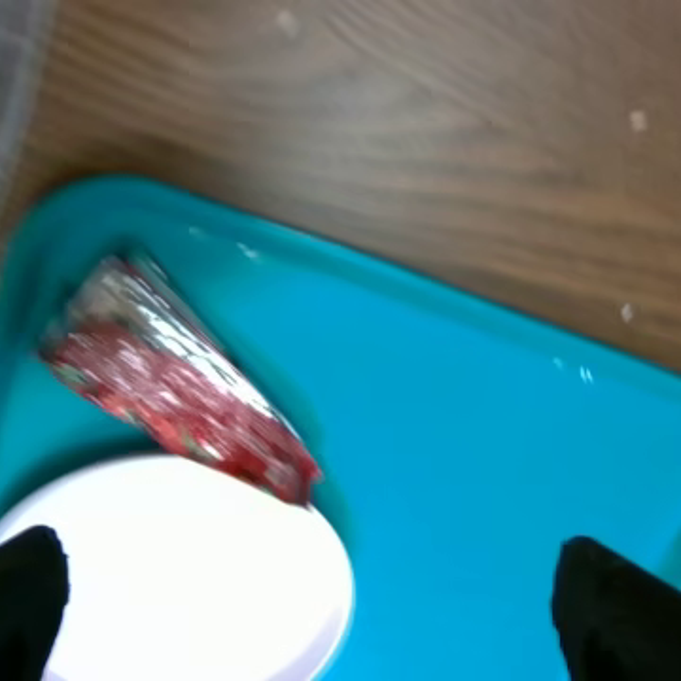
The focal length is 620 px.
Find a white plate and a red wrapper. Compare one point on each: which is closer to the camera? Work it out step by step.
White plate: at (180, 570), depth ≈ 31.2 cm
Red wrapper: at (180, 400), depth ≈ 25.5 cm
Comparison: 25.5 < 31.2
Answer: red wrapper
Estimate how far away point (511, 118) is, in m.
0.267
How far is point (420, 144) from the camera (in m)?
0.264
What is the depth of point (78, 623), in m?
0.311
